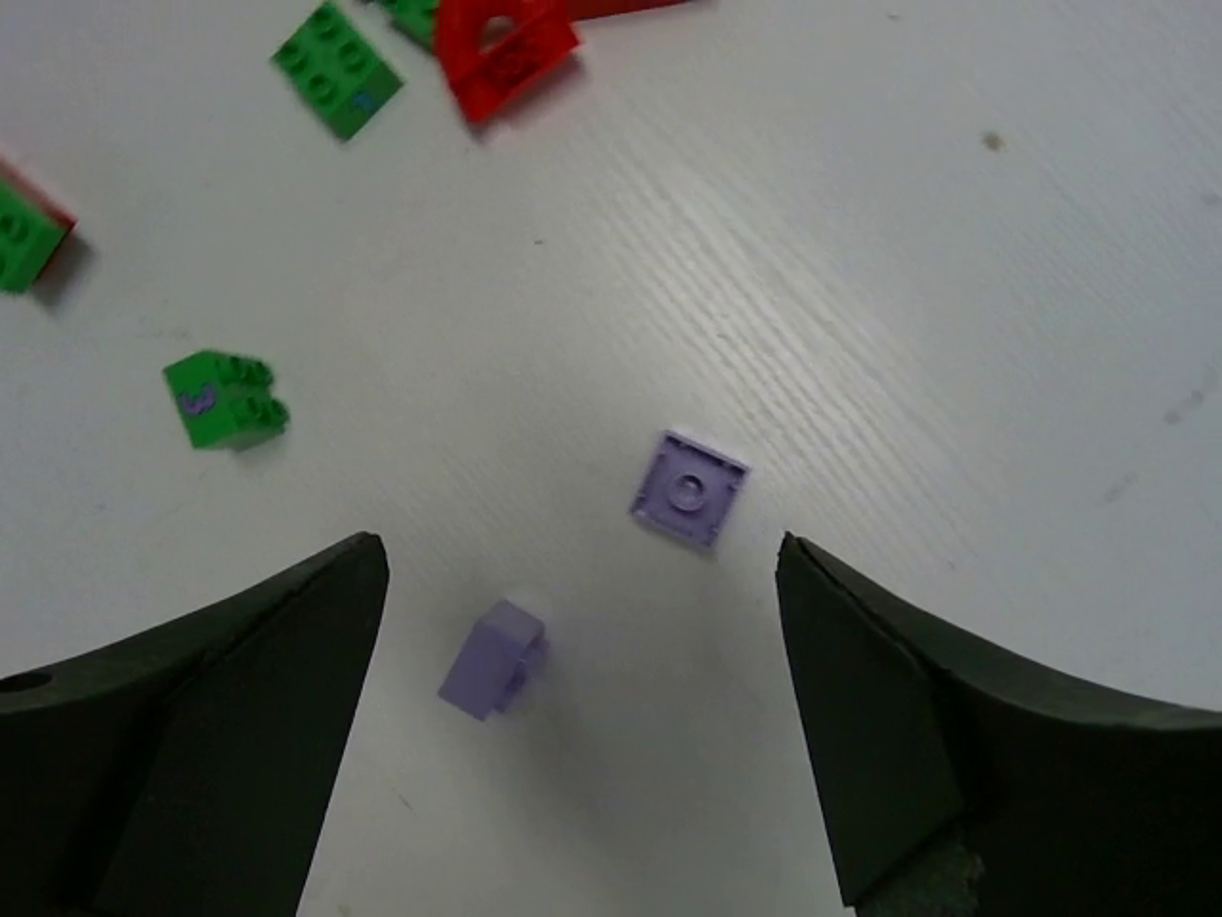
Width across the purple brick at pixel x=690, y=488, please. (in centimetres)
3.0 cm.
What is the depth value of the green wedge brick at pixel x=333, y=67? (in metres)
0.266 m.
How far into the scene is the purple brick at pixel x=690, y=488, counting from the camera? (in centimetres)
25.6 cm.
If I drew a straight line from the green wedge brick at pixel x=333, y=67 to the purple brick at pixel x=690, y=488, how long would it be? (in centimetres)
19.7 cm.
